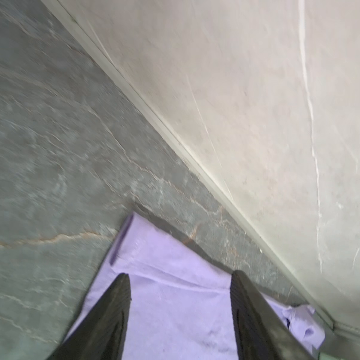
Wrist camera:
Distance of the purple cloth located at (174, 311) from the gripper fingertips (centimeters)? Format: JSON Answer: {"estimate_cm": 18}
